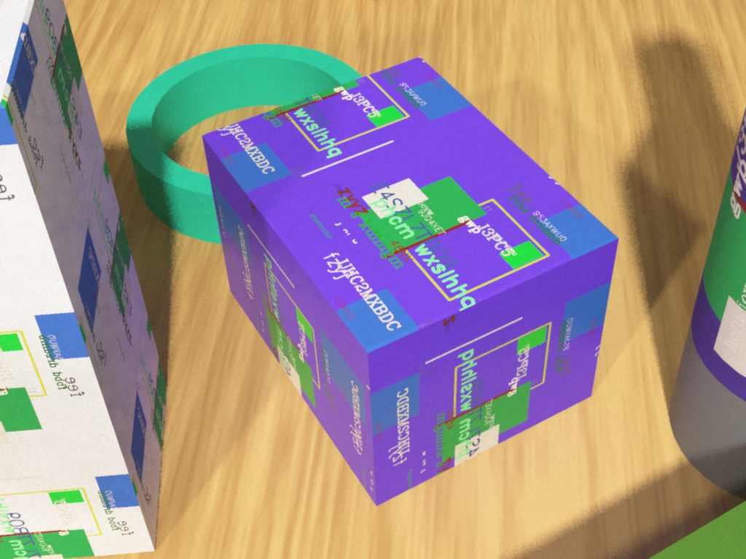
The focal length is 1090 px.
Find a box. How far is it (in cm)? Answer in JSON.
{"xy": [409, 271], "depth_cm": 28.8}
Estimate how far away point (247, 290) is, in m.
0.358
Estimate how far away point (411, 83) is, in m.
0.347
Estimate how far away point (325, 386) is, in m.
0.318
